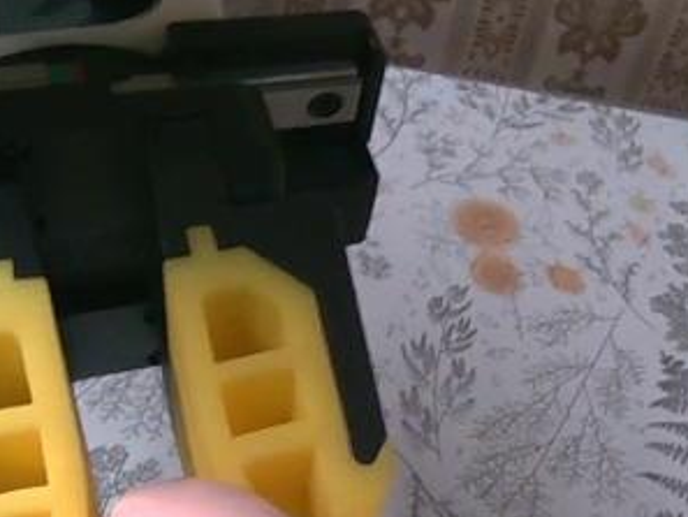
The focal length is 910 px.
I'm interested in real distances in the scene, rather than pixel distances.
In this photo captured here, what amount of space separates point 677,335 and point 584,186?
0.121m

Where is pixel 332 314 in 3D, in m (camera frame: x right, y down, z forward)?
(-0.002, 0.008, 0.128)

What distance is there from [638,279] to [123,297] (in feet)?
1.267

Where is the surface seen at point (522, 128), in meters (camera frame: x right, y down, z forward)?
(0.114, -0.081, 0.585)

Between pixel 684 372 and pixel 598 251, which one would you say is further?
pixel 598 251

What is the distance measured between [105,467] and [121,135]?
260 mm

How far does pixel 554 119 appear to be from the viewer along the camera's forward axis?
0.597m

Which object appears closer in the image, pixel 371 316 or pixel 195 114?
pixel 195 114

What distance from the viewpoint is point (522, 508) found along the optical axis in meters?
0.375

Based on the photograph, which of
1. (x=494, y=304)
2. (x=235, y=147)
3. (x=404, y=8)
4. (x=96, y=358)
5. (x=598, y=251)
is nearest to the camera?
(x=235, y=147)

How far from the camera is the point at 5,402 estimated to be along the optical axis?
0.123m

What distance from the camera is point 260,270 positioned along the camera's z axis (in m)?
0.128

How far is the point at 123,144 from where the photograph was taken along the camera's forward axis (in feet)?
0.445

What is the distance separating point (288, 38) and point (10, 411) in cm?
7.3

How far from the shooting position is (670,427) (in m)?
0.419

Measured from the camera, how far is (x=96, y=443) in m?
0.372

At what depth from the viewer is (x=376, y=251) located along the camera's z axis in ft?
1.577

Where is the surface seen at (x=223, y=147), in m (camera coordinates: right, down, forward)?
(-0.017, -0.016, 0.136)

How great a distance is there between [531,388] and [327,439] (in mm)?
319

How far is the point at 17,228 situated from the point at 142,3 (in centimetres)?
3.5

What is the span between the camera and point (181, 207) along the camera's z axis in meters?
0.129

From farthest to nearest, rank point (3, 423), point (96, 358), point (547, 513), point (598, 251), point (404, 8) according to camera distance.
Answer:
point (404, 8)
point (598, 251)
point (547, 513)
point (96, 358)
point (3, 423)

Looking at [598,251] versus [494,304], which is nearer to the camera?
[494,304]
